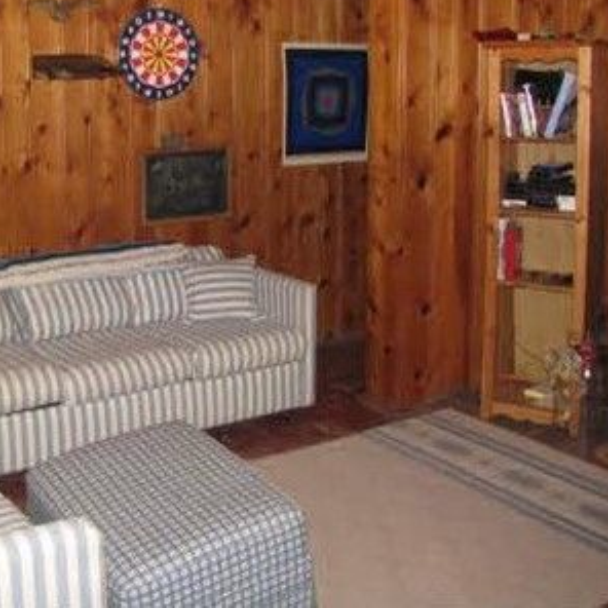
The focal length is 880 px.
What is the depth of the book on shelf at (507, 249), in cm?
431.2
